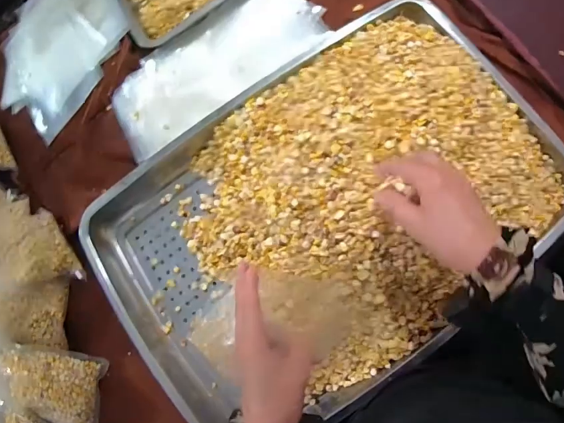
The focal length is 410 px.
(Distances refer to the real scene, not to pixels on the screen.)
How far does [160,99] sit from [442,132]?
0.391 m

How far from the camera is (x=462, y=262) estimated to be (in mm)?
289

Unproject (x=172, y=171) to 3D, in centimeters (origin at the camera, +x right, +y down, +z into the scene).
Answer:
(-15.2, -4.9, 55.5)

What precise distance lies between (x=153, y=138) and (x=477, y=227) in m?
0.437

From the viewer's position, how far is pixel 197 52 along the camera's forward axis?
0.566m

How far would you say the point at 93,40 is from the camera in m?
0.618

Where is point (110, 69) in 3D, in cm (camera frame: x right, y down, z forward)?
(-29.5, -21.1, 61.0)

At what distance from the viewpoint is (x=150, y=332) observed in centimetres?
51.1

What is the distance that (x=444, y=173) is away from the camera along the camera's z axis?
0.320 m

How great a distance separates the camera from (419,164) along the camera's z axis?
0.333 m

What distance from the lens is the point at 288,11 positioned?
574mm

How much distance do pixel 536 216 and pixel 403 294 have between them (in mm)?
189

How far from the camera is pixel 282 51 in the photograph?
557 millimetres

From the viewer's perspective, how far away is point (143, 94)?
57.2 centimetres

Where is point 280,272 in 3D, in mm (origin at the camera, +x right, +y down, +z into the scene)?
(-3, 69, 470)
